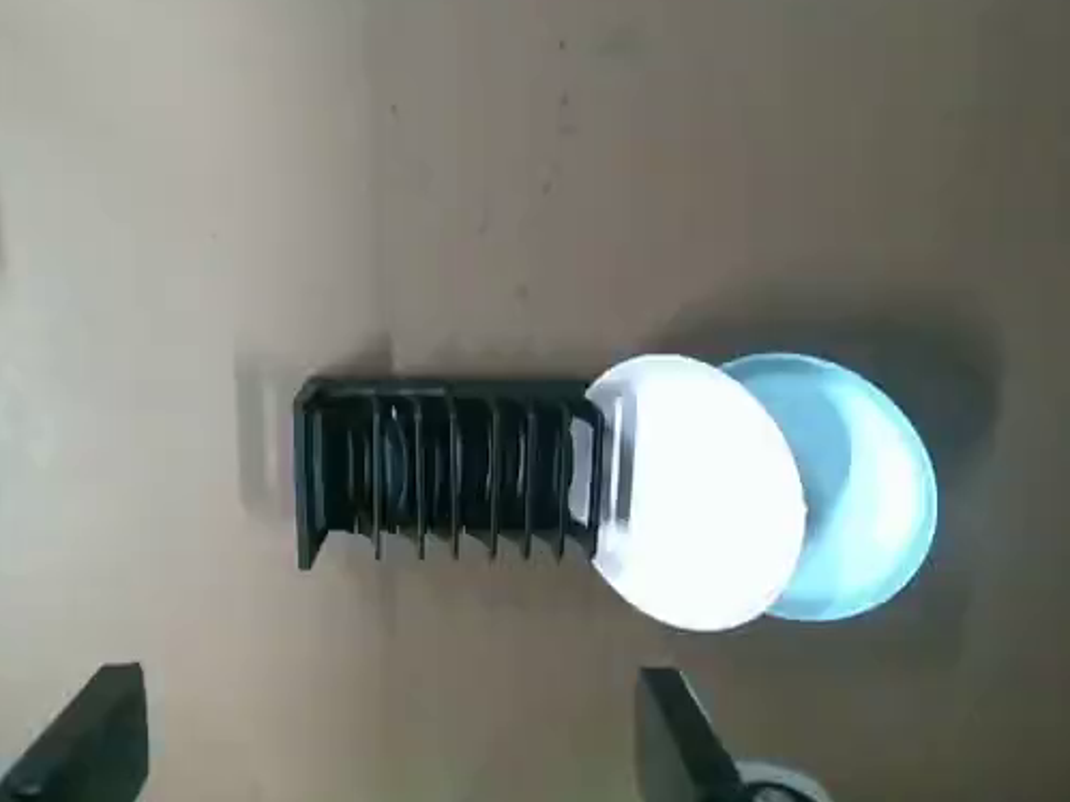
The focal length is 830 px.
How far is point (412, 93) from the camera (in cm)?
57.7
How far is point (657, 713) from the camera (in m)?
0.120
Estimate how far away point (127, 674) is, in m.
0.140
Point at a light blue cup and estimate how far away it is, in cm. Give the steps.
Location: (860, 455)
Edges: (817, 358), (864, 611)
Apparent size = sqrt((864 - 817)**2 + (611 - 358)**2) = 257 px
True size ~ 17.0 cm
Distance = focal length * true size / apparent size = 830 * 17.0 / 257 = 54.9 cm
